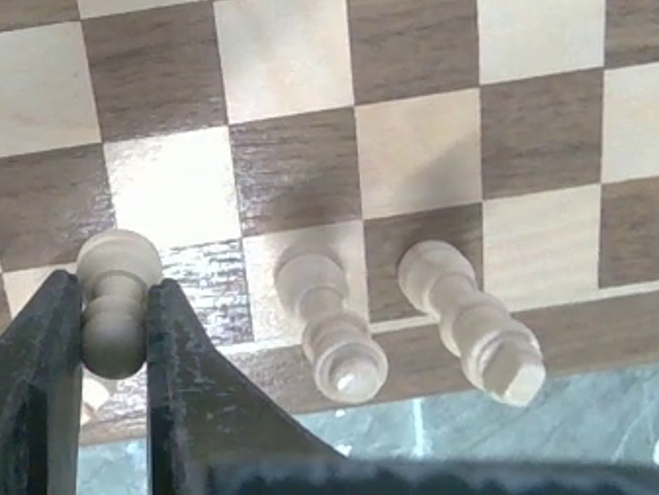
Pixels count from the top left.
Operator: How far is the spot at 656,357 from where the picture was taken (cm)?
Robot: 25.6cm or so.
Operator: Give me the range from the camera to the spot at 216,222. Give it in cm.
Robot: Its depth is about 21.0cm.
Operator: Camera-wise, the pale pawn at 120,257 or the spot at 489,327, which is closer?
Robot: It's the pale pawn at 120,257.
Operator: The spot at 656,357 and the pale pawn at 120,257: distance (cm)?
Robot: Roughly 16.5cm in a straight line.
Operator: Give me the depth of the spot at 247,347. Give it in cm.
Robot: It's about 22.6cm away.
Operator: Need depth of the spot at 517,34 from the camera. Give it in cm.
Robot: 21.0cm from the camera.
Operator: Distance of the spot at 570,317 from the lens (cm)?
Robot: About 24.5cm.
